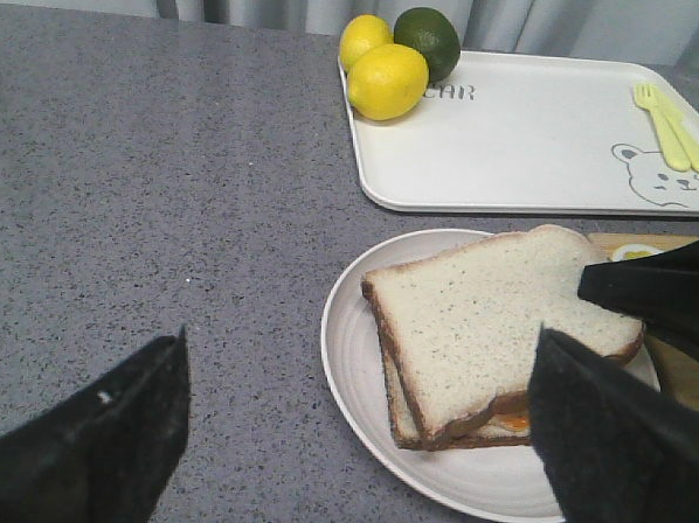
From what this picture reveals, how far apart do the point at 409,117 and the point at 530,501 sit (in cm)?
36.1

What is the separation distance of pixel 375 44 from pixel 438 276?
0.29 metres

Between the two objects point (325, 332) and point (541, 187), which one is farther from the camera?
point (541, 187)

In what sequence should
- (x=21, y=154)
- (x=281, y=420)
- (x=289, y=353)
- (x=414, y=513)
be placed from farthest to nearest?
(x=21, y=154), (x=289, y=353), (x=281, y=420), (x=414, y=513)

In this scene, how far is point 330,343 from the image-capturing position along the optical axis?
13.03 inches

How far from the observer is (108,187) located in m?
0.43

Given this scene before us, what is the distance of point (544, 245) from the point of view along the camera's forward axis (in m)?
0.36

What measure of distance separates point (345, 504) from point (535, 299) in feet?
0.50

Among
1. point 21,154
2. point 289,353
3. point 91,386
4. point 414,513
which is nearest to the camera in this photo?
point 91,386

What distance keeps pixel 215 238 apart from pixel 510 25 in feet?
1.53

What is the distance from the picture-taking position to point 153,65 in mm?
559

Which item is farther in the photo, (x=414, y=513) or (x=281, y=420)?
(x=281, y=420)

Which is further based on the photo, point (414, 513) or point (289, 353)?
point (289, 353)

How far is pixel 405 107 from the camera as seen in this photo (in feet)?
1.70

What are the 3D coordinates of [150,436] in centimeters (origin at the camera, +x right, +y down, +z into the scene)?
(-3.0, 2.6, 8.9)

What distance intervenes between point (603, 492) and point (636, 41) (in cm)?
78.5

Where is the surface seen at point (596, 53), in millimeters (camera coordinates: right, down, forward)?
(327, -276, 748)

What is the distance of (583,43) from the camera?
0.74 meters

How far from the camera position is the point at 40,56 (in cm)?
54.5

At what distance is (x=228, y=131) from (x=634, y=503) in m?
0.47

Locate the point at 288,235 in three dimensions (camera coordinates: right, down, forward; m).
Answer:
(-0.045, -0.019, 0.417)

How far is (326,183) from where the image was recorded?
0.46 meters

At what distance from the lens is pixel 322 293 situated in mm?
383
